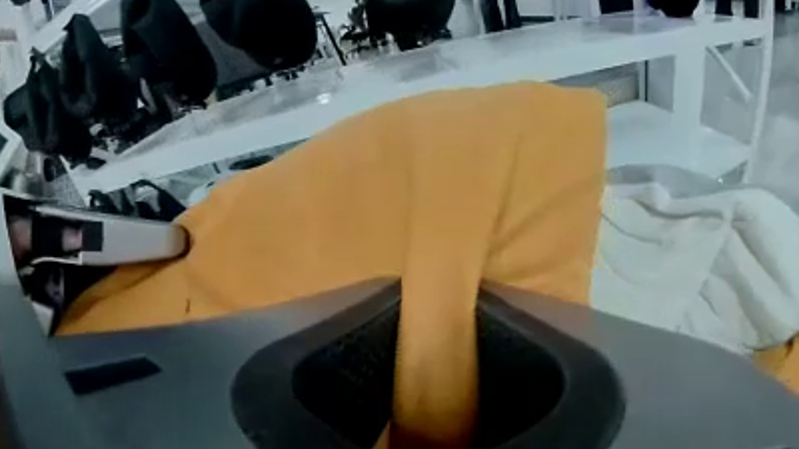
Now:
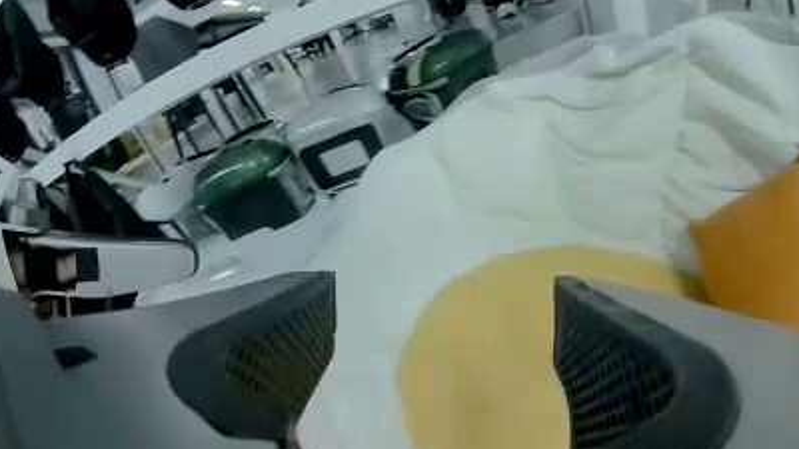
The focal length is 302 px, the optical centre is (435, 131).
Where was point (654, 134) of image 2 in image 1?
[683, 277]
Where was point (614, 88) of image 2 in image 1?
[661, 228]
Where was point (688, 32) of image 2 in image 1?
[736, 200]
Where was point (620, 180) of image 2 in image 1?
[644, 306]
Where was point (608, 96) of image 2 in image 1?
[653, 232]
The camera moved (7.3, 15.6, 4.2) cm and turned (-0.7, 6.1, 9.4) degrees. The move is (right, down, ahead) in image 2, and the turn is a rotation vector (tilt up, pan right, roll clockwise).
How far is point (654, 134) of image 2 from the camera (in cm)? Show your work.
Match in image 1: (683, 277)
Lens distortion: too large to triangulate
Depth by eye ≈ 36.8 cm
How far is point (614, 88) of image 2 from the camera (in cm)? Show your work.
Match in image 1: (661, 228)
Lens distortion: too large to triangulate
Depth by eye ≈ 41.2 cm
